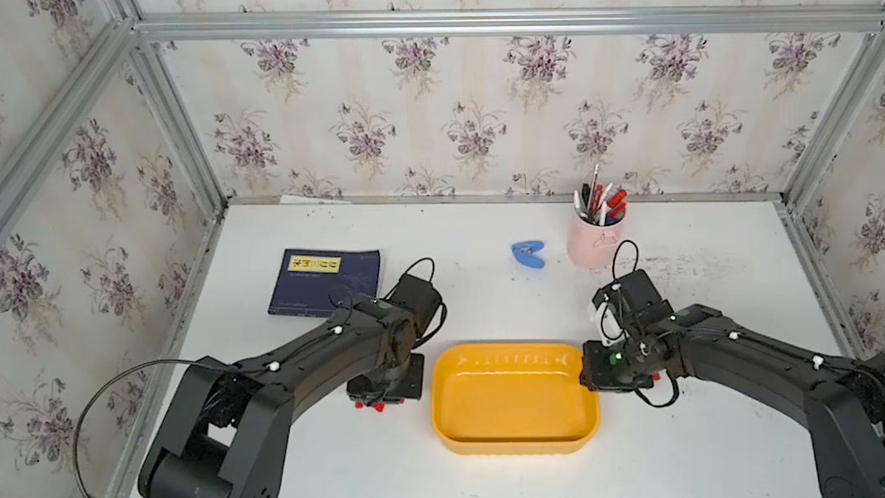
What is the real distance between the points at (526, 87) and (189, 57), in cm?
57.6
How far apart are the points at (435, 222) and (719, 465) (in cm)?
66.7
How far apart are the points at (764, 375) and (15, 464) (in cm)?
87.1
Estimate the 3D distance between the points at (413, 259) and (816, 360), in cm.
73.6
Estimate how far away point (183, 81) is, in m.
1.06
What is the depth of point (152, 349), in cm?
104.9
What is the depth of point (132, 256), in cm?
99.8
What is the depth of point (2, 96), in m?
0.73
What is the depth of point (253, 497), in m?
0.47
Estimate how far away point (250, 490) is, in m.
0.47
